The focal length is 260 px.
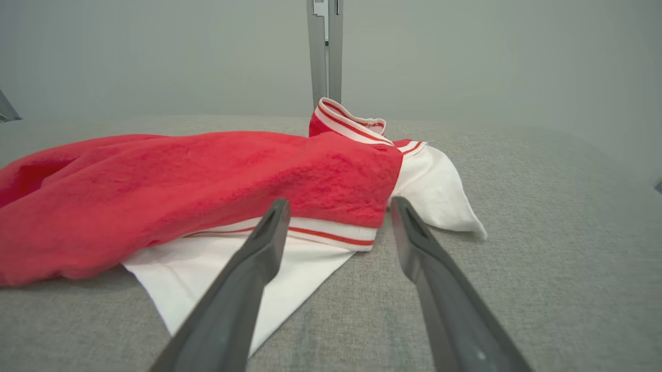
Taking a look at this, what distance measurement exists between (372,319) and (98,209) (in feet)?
0.617

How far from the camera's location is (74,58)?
2.095ft

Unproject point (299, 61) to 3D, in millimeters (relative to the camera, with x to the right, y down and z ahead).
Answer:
(-75, -297, 613)

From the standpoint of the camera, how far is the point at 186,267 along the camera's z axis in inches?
6.49

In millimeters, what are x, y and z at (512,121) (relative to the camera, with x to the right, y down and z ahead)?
(470, -164, 651)

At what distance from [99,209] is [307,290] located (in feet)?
0.479

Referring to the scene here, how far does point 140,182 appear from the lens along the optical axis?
175mm

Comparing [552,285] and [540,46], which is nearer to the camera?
[552,285]

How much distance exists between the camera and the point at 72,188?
16.4 centimetres

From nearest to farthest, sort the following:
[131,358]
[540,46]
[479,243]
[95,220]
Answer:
[131,358]
[95,220]
[479,243]
[540,46]

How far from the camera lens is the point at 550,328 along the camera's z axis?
0.146 m

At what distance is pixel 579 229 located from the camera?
206mm

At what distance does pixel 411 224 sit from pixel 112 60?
87.5 cm

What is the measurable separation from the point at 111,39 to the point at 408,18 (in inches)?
28.06

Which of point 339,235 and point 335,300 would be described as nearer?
point 335,300

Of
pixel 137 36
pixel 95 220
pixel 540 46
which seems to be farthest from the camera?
pixel 137 36

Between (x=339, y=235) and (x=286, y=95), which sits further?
(x=286, y=95)

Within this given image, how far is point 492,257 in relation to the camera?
183 millimetres

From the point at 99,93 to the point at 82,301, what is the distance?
80.3 centimetres

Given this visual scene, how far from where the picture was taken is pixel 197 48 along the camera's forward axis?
0.608 meters

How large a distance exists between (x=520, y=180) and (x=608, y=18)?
569mm

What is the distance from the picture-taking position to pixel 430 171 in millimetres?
207

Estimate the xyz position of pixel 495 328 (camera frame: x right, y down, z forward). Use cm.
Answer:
(3.8, 3.3, 5.8)
